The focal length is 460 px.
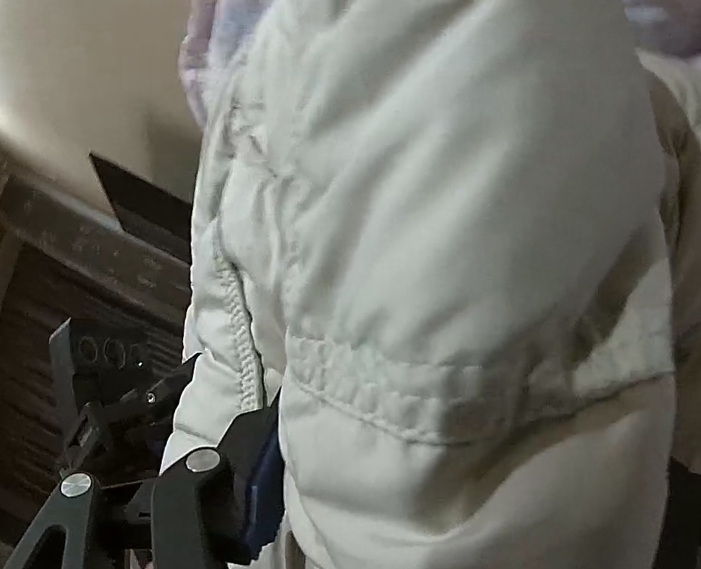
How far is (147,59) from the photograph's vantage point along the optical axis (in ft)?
2.697

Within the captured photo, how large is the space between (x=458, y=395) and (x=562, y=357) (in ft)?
0.051

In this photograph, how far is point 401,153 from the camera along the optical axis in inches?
2.41

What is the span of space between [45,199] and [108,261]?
545 mm

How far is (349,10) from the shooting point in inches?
2.48

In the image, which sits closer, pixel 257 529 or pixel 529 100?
pixel 529 100

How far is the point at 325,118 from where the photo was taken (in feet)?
0.227

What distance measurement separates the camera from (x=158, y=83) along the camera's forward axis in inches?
35.58

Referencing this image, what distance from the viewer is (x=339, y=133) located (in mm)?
68

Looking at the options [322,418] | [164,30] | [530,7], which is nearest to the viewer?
[530,7]

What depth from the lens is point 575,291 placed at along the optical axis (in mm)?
55

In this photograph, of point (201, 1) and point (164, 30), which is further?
point (164, 30)

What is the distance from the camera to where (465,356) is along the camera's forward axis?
5.7cm

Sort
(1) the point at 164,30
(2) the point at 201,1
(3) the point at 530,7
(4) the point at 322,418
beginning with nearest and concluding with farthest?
1. (3) the point at 530,7
2. (4) the point at 322,418
3. (2) the point at 201,1
4. (1) the point at 164,30

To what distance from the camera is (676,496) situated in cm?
6.3

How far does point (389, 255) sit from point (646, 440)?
0.047 meters

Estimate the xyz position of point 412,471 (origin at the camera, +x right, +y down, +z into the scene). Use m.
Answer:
(0.008, 0.026, 0.060)

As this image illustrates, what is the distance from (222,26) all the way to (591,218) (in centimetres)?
49.0

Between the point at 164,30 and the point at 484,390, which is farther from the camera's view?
the point at 164,30

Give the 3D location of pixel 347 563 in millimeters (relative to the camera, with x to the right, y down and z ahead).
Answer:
(-2, 46, 67)

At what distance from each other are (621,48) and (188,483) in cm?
10.8

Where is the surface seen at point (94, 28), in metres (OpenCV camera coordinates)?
(-0.563, -0.514, 0.749)

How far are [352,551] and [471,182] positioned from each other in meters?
0.059
